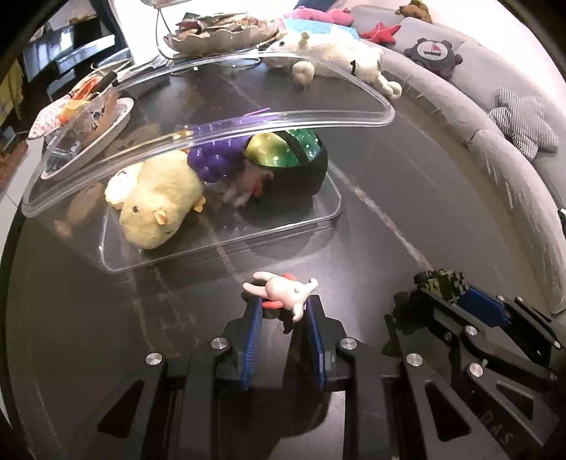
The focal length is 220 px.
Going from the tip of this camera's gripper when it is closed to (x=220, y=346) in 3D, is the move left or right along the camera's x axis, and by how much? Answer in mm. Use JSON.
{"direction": "left", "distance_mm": 25}

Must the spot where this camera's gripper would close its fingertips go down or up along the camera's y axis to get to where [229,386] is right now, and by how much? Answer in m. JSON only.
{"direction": "down", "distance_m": 0.017}

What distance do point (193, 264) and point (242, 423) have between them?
11.4 cm

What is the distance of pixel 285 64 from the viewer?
0.34 metres

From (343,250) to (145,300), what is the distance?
0.499 feet

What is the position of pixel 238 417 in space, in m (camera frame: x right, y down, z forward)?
(-0.027, 0.104, 0.102)

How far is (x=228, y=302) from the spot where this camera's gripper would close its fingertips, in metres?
0.04

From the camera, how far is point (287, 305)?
0.12m

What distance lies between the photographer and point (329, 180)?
0.19 metres

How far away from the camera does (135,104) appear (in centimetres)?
28.3

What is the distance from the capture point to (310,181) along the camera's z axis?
0.14m

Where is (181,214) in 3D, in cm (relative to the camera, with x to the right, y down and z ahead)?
(-7.1, -2.2, 13.9)

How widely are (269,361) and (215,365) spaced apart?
0.06m

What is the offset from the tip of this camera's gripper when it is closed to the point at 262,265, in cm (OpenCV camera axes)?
(-1.4, -2.1, 2.0)

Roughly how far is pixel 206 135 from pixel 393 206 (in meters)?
0.18

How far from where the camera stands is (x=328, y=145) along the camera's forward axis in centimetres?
22.4

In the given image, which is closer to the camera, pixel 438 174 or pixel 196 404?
pixel 196 404

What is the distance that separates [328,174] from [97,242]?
0.751 feet

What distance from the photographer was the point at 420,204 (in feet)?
0.63

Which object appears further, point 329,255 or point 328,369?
point 329,255

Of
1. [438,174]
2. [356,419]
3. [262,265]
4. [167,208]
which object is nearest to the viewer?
[356,419]

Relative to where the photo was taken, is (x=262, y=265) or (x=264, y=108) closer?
(x=262, y=265)

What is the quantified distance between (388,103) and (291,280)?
0.423 ft

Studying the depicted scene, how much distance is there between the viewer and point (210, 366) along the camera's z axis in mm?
65

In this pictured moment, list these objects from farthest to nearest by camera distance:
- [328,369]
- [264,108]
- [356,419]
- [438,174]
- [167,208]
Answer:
1. [264,108]
2. [438,174]
3. [167,208]
4. [328,369]
5. [356,419]

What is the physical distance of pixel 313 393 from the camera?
11.2cm

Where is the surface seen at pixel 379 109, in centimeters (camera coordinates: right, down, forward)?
(5.8, -8.4, 10.5)
